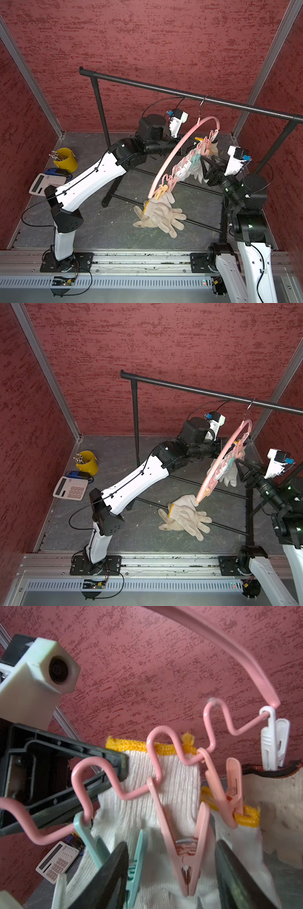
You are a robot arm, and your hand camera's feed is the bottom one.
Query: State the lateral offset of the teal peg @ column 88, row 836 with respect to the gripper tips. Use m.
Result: left by 0.048 metres
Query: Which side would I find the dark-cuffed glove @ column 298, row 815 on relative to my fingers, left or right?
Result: right
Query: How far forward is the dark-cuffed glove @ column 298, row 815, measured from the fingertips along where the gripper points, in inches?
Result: 3.3 inches
